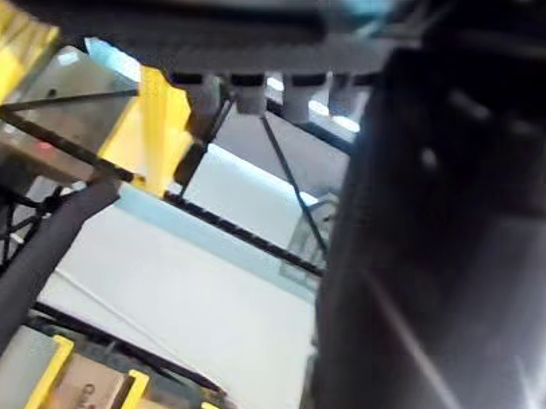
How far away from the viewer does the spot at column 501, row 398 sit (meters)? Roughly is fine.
Around 0.05 m
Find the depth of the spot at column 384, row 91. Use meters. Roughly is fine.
Around 0.05 m
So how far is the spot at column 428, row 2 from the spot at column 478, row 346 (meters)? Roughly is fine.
Around 0.04 m
